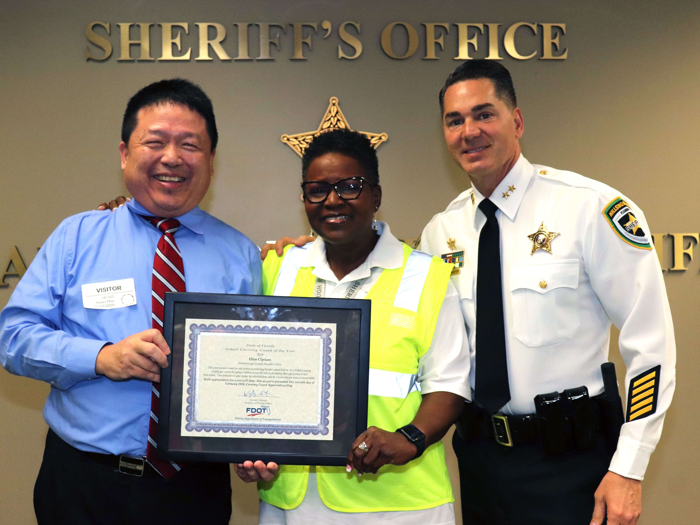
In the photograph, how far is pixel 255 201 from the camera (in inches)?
142

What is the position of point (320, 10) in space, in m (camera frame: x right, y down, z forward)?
(-0.18, -1.52, 3.55)

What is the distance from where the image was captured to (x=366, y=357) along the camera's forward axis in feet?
5.01

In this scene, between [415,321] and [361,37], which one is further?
[361,37]

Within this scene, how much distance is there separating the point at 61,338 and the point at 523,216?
150cm

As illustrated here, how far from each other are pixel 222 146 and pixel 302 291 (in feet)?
6.58

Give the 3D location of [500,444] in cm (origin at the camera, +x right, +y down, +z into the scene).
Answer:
(49, 59, 193)

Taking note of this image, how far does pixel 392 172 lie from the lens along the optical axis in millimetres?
3641

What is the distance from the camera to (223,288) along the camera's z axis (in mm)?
1854

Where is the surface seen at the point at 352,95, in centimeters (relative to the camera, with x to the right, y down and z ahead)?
(2, -102, 360)

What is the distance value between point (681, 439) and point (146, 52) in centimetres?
399

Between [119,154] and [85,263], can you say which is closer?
[85,263]

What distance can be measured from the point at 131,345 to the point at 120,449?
1.13 ft

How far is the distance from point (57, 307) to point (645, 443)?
70.0 inches

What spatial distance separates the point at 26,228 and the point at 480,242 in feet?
9.11

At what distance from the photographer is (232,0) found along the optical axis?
3497mm

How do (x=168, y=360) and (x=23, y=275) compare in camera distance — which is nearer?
(x=168, y=360)

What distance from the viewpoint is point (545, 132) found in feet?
12.1

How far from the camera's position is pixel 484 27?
3.62 meters

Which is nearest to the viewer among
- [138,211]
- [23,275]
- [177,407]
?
[177,407]

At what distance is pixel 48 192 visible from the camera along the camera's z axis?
348 cm

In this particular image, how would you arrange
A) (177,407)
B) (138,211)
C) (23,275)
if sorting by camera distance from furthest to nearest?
(23,275) > (138,211) > (177,407)

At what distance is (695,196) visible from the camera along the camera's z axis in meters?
3.72
